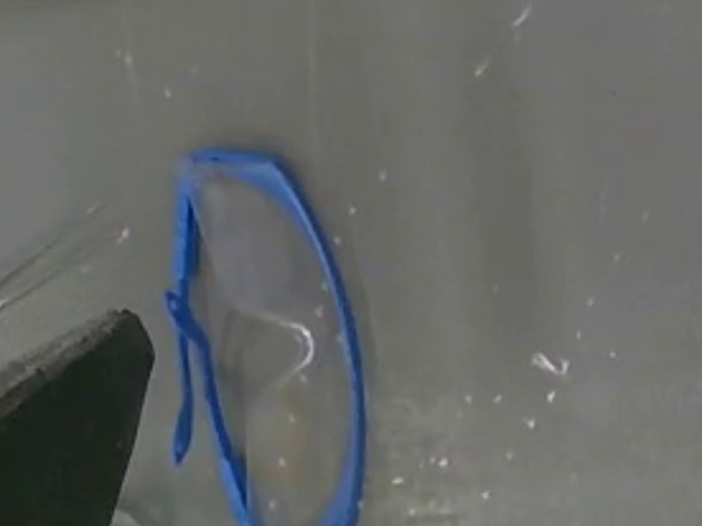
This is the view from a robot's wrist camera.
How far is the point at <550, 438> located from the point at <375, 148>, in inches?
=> ~4.7 in
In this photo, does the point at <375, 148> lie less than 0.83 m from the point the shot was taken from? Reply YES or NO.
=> YES
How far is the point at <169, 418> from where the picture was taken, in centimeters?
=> ~37.1 cm
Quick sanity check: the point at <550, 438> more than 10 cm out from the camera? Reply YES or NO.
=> YES
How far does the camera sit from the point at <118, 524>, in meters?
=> ~0.373 m
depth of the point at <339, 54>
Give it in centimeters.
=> ~36.2 cm
